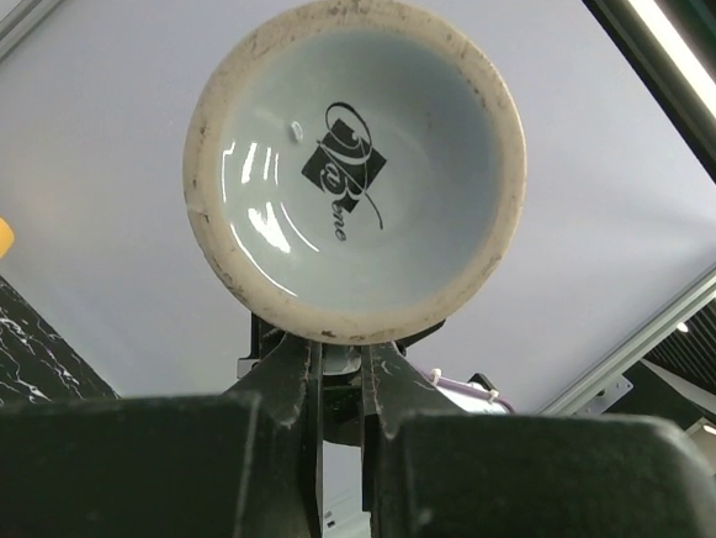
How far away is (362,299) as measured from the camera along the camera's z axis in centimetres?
9.9

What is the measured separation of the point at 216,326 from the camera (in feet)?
2.577

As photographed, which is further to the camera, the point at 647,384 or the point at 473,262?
the point at 647,384

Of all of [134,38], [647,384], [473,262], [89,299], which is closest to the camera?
[473,262]

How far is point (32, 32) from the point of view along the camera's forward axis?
28.13 inches

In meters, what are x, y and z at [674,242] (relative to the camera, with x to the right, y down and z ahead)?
(0.529, -0.044, 0.801)

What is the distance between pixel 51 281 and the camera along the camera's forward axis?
2.498 ft

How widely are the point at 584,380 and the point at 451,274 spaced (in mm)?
828

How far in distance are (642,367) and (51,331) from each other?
1011mm

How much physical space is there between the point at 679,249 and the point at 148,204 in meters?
0.876

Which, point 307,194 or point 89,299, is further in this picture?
point 89,299

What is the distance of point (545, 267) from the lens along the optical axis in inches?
31.30

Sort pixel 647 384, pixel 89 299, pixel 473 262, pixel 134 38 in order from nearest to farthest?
pixel 473 262 < pixel 134 38 < pixel 89 299 < pixel 647 384

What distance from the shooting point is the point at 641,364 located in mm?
902

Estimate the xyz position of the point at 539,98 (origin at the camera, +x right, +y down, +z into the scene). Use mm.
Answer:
(286, -270, 755)

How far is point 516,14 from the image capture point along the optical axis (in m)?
0.735

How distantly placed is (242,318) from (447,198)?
0.724 meters

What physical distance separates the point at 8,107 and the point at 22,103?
0.024 m

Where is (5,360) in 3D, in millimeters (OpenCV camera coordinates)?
(-442, 115, 592)

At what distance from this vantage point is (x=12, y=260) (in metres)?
0.737

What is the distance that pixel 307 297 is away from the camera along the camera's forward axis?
0.318 feet

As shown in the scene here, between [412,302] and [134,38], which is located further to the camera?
[134,38]
